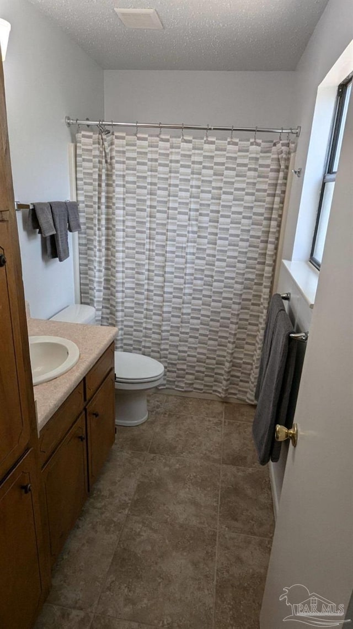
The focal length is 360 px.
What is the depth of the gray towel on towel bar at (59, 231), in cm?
223.6
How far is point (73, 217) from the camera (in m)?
2.40
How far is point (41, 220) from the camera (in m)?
2.04
